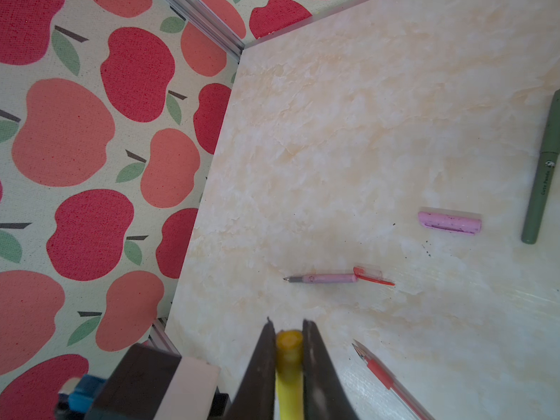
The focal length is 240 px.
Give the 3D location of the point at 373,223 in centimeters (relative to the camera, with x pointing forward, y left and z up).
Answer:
(31.5, -12.6, -1.6)

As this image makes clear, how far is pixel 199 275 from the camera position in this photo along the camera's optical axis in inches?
22.15

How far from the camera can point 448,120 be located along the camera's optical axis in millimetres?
275

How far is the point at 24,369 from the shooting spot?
49.4cm

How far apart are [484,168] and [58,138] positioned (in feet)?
2.22

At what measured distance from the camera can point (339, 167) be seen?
1.196 ft

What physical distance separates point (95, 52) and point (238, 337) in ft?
1.92

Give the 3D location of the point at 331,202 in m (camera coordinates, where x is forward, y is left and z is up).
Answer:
(0.363, -0.080, 0.012)

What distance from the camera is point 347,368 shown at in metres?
0.31

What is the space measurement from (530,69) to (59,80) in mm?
707

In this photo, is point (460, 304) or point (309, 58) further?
point (309, 58)

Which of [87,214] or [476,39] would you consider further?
[87,214]

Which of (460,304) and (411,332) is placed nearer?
(460,304)

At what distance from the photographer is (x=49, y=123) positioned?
1.466 ft

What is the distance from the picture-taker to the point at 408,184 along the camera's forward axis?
11.56 inches

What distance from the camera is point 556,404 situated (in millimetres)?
192

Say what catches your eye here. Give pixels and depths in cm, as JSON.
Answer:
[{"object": "lilac cap", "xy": [450, 221], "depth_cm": 25.0}, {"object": "pink pen", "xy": [328, 278], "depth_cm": 33.8}, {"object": "red cap", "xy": [372, 274], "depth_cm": 30.5}, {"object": "dark green pen", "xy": [548, 169], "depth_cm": 20.6}]

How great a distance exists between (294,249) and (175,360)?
11.18 inches
